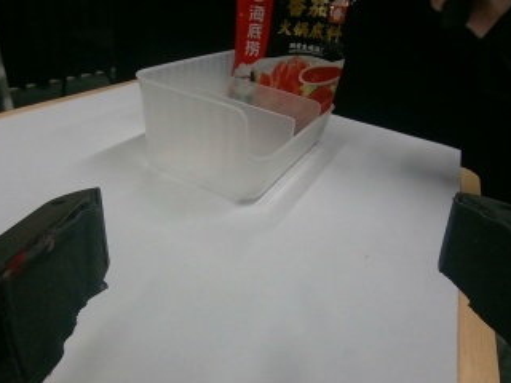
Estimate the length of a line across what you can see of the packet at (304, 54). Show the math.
Real size ≈ 13.5 cm
Opposite edges: (235, 50), (343, 57)
Apparent size = √((343 − 235)² + (57 − 50)²) = 108 px
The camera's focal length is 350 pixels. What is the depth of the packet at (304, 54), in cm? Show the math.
Distance from the camera = focal length × real size ÷ apparent size = 350 × 13.5 ÷ 108 = 43.8 cm
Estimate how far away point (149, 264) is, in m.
0.249
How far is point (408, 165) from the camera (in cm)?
44.5
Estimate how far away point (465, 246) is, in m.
0.085
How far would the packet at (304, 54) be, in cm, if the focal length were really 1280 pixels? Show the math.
Distance from the camera = focal length × real size ÷ apparent size = 1280 × 13.5 ÷ 108 = 160.0 cm
